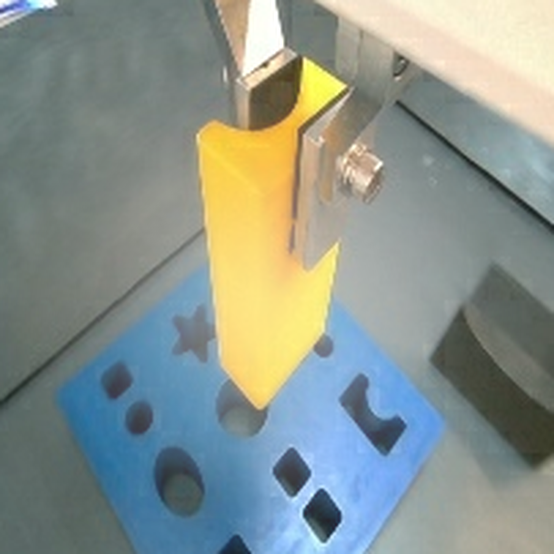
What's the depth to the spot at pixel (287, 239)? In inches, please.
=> 5.8
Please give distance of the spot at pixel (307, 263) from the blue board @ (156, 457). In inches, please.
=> 9.0
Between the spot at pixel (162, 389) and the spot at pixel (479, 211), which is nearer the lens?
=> spot at pixel (162, 389)
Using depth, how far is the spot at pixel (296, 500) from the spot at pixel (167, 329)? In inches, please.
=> 6.0
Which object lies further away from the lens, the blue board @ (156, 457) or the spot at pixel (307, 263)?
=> blue board @ (156, 457)
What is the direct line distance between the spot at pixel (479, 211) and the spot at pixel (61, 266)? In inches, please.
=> 19.2
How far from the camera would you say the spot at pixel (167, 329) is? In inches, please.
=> 14.6
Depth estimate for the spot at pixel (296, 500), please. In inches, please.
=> 12.3
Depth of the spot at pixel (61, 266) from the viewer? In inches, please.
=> 17.4
